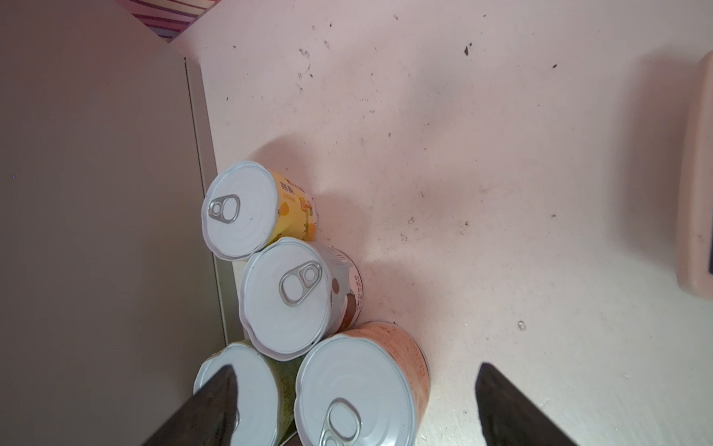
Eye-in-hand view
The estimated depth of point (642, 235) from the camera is 18 cm.
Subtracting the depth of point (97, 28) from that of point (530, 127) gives -4 cm.
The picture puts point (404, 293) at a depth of 22 cm.
